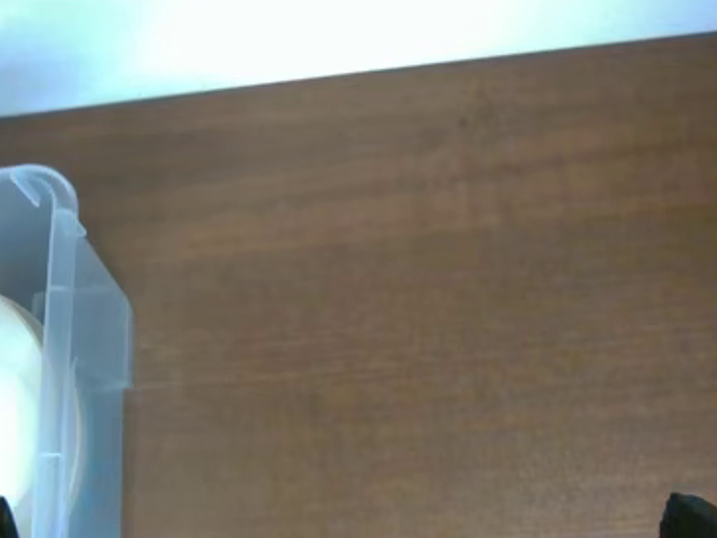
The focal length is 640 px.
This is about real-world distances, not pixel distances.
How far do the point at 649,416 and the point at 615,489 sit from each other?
51mm

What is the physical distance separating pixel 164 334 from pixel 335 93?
230mm

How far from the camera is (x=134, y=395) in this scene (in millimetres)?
420

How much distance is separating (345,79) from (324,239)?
142 mm

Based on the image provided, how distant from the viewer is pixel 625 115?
1.621 feet

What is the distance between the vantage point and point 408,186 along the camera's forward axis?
18.77 inches

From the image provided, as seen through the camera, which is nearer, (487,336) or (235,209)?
(487,336)

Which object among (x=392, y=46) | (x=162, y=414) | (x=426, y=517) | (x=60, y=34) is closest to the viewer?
(x=426, y=517)

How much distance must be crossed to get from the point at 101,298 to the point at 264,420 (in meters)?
0.13

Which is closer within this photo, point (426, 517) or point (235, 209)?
point (426, 517)

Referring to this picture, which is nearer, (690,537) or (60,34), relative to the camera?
(690,537)

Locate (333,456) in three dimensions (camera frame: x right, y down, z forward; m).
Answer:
(-0.016, 0.119, 0.400)

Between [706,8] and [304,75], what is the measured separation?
307 millimetres

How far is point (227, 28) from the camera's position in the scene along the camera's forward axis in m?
0.47

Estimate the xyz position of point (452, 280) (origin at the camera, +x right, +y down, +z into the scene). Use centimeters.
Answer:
(6.4, 0.9, 44.6)

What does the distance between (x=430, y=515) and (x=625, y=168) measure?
0.28m

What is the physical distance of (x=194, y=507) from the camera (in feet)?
1.28

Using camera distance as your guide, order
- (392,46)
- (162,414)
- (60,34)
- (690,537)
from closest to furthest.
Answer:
1. (690,537)
2. (162,414)
3. (60,34)
4. (392,46)

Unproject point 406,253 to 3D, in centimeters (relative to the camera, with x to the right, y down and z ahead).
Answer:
(3.3, -1.1, 45.5)

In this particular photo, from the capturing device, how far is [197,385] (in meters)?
0.42

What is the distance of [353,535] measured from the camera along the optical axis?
381 millimetres

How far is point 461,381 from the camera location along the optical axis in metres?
0.42

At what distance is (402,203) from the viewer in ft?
1.54
